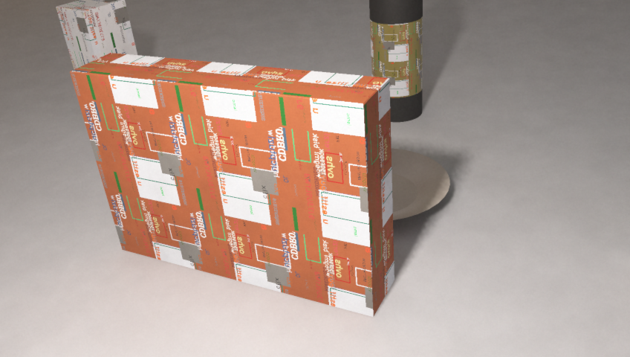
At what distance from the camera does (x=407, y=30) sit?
2.822 feet

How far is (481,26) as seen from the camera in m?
1.309

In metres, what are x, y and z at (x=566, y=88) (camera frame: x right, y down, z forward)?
(0.405, -0.146, 0.987)

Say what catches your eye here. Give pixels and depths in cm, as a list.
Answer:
- box (248, 172): 54.8 cm

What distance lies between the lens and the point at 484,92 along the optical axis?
0.999 metres

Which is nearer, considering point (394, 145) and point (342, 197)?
point (342, 197)

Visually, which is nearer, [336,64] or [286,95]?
[286,95]

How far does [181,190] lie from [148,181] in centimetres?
4.1

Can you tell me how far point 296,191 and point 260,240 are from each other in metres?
0.079

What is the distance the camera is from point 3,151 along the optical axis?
0.957 meters

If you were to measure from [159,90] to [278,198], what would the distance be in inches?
5.70

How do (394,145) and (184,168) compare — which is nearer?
(184,168)

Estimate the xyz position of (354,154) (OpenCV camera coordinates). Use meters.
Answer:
(0.031, -0.019, 0.487)

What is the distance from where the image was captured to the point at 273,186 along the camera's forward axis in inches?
21.38

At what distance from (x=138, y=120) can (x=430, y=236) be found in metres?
0.328

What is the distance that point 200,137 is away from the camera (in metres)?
0.554

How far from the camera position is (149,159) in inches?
23.59

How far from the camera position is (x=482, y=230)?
67.1cm
